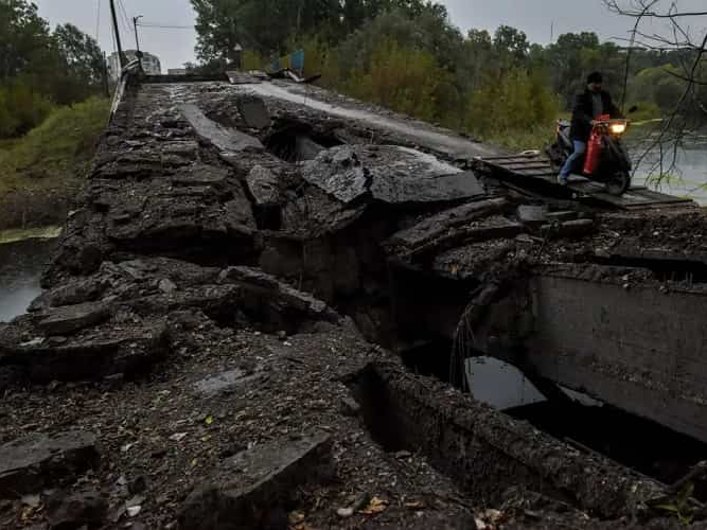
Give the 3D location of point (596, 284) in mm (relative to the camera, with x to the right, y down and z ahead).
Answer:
(1936, 156, 4642)

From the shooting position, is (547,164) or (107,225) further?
(547,164)

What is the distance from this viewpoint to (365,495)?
2279 mm

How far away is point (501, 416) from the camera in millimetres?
3092

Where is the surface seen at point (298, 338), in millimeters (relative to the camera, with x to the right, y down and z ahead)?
(-370, 494, 3897)

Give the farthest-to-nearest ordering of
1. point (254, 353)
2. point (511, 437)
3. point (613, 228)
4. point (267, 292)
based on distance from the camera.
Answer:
point (613, 228) → point (267, 292) → point (254, 353) → point (511, 437)

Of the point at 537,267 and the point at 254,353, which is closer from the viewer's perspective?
the point at 254,353

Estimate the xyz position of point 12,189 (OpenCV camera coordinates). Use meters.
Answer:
(-10.95, -2.43, 18.63)

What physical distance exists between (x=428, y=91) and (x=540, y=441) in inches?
649

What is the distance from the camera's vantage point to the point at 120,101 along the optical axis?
13727 mm

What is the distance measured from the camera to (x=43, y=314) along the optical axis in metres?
3.77

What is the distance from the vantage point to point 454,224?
6.03 m

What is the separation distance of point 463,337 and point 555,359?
0.87m

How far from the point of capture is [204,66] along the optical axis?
38098mm

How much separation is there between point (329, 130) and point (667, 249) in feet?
23.3

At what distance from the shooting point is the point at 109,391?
3.25 m

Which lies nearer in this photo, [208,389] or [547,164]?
[208,389]

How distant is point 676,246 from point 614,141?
2.25m

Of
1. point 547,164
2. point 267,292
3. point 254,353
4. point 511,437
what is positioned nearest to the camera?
point 511,437

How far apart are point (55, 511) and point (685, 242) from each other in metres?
4.54

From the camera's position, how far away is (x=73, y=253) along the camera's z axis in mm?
5735

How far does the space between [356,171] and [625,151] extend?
9.94 ft

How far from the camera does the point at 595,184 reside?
681cm
